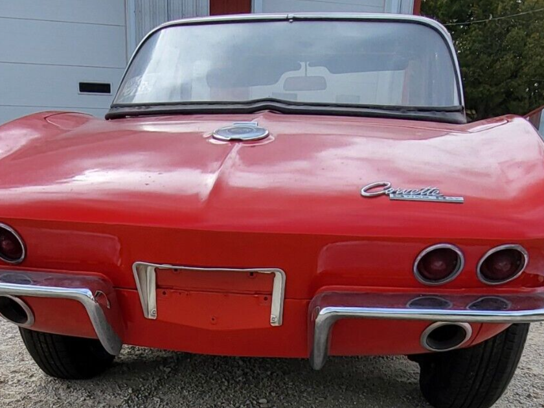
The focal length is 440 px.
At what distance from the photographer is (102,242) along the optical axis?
1.23 meters

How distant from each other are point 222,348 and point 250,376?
0.79 metres

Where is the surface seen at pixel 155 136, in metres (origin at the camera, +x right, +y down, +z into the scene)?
(-0.41, -0.23, 1.52)

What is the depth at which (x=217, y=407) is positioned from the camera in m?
1.83

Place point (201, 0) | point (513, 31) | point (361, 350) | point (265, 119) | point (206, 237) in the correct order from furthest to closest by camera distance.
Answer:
point (513, 31) > point (201, 0) > point (265, 119) > point (361, 350) > point (206, 237)

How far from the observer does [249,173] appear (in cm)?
125

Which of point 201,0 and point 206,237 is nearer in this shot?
point 206,237

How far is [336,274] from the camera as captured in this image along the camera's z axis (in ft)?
4.01

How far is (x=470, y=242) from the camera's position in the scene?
115 cm

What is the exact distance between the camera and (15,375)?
6.64 feet

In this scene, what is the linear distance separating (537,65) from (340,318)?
25.7 m

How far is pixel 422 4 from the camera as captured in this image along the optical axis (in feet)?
85.0

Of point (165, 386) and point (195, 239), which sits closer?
point (195, 239)

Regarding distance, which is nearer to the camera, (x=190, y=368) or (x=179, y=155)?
(x=179, y=155)

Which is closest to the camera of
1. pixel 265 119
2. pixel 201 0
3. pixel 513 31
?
pixel 265 119

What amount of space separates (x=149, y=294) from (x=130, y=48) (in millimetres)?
6274

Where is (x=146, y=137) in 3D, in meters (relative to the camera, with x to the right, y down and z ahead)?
(-0.44, -0.23, 1.52)

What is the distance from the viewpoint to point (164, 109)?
1962 mm

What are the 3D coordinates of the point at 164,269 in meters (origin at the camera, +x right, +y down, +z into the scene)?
(-0.31, 0.18, 1.23)

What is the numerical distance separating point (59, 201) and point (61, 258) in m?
0.18

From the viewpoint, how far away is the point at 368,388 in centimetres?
204

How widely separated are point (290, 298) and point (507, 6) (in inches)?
1055

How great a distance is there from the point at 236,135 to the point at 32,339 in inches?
49.4
